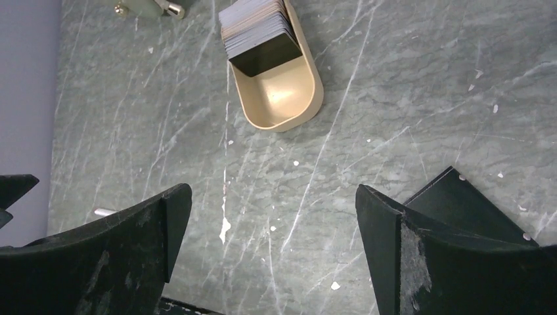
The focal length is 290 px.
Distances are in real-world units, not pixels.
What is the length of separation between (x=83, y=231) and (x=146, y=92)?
0.498 m

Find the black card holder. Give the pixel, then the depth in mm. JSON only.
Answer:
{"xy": [453, 200], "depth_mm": 285}

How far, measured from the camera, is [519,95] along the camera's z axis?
11.01 inches

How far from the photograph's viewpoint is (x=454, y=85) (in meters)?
0.305

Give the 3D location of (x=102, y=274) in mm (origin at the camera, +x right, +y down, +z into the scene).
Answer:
(-50, 32, 77)

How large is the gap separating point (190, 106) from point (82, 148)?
1.026 ft

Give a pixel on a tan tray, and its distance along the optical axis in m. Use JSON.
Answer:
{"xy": [282, 98], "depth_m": 0.392}

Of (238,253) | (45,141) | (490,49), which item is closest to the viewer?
(490,49)

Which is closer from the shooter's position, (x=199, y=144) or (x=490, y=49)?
(x=490, y=49)

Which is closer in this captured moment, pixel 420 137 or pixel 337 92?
pixel 420 137

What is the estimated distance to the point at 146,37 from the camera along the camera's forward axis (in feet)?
1.748

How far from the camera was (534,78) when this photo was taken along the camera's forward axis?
0.275 meters

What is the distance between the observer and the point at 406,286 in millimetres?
89

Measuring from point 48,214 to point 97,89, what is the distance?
1.037 feet

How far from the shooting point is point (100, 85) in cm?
58.9

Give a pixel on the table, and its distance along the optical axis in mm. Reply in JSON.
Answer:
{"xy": [407, 92], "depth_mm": 326}

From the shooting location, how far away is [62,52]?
2.186 feet

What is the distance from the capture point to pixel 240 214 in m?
0.416

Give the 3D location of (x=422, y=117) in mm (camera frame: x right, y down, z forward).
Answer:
(155, -43, 317)
